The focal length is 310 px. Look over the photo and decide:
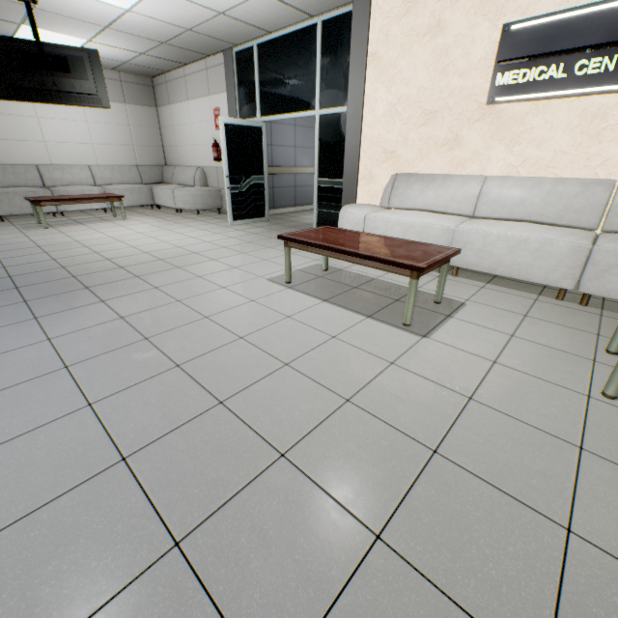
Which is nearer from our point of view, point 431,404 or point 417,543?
point 417,543

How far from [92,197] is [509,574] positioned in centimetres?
807

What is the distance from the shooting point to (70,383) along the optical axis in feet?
6.05

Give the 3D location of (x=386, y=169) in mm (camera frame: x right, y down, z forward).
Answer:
(1202, -2157, 4777)

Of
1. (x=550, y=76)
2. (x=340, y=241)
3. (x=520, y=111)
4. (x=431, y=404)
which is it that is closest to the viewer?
(x=431, y=404)

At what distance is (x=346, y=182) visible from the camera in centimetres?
530

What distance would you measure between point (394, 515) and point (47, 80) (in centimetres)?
732

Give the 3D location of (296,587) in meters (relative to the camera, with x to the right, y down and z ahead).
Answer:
(-0.04, 0.88, 0.97)

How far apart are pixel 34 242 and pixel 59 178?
3703 mm

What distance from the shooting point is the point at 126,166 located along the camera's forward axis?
8586 mm

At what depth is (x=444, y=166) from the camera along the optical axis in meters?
4.21

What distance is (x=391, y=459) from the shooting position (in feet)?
4.59

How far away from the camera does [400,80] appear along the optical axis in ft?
14.0

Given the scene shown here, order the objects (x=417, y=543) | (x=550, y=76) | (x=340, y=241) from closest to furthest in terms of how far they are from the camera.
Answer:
(x=417, y=543) → (x=340, y=241) → (x=550, y=76)

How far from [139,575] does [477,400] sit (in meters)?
1.72

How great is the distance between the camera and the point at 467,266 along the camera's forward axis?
140 inches

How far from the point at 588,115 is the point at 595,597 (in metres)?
4.13

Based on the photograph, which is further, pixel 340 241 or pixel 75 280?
pixel 75 280

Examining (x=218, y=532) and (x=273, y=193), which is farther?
(x=273, y=193)

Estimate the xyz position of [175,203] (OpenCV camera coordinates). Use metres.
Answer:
(-3.43, -2.71, 7.92)

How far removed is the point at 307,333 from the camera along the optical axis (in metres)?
2.43

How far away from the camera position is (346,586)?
3.20 feet

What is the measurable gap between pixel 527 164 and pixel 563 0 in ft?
4.82
